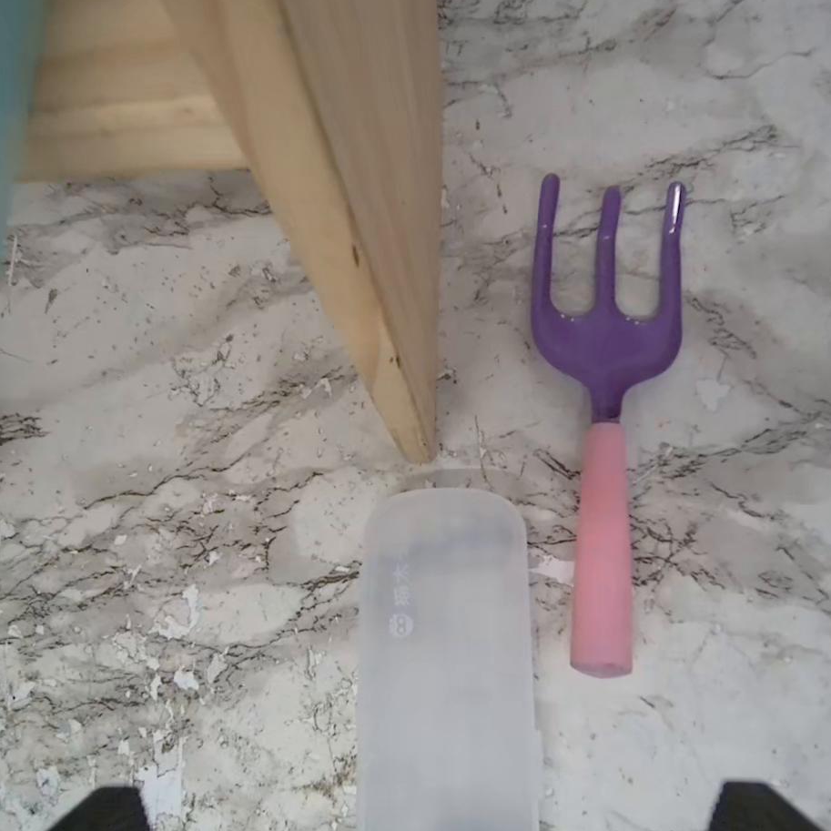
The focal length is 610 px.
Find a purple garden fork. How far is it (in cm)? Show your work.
Location: (603, 348)
Endpoints: (599, 675), (608, 188)
Apparent span = √((608 - 599)² + (675 - 188)²) = 487 px
Actual span ≈ 21.2 cm
Depth = focal length × actual span / apparent span = 610 × 21.2 / 487 = 26.6 cm
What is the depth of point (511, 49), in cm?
34.0
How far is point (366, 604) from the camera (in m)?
0.278
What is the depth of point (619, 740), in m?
0.263
